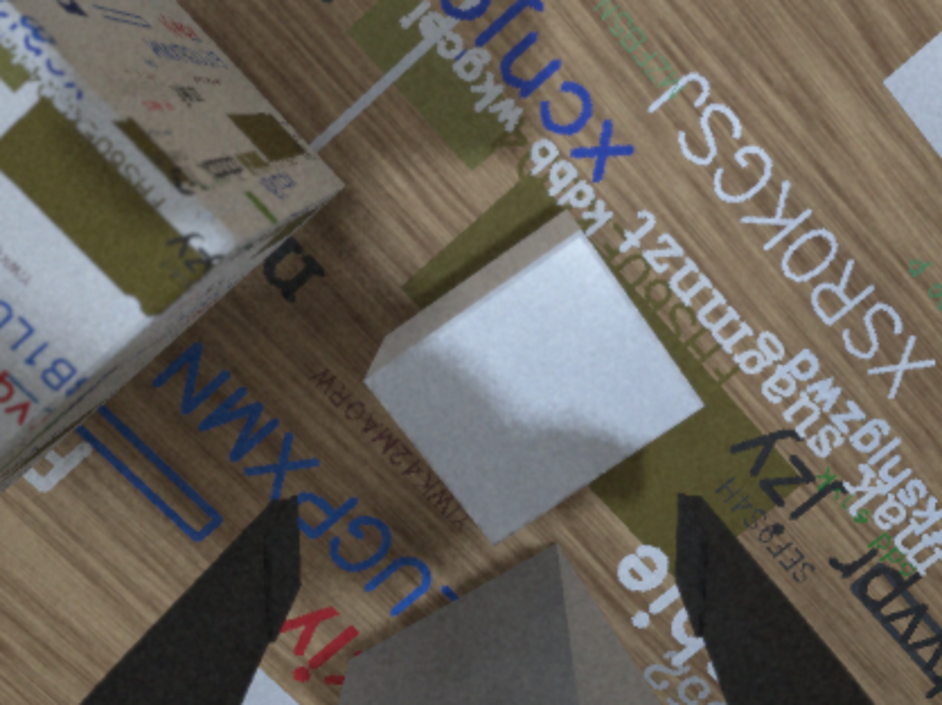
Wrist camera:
Operator: Is the spot at (381, 451) found on the right side of the jaws from the camera's view? (yes/no)
Robot: no
Operator: In a straight line, how far is the block @ (530, 379) from the fingertips, in cm?
Robot: about 3.0 cm
Operator: Is the spot at (276, 393) leftwards compared to the claw? (yes/no)
Robot: yes
Operator: Where is the spot at (381, 451) vertically relative to where my hand is pointing, in the wrist camera image, in cm?
Robot: up: 0.3 cm
